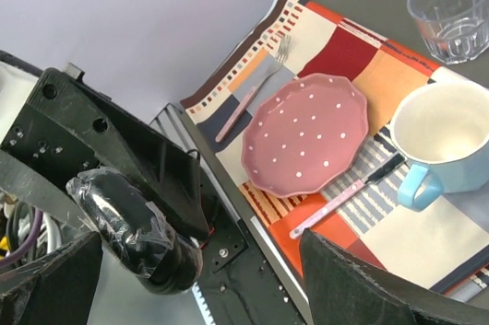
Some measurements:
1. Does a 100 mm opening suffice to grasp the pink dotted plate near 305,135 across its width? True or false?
False.
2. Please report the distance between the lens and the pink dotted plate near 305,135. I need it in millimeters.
Around 524 mm.
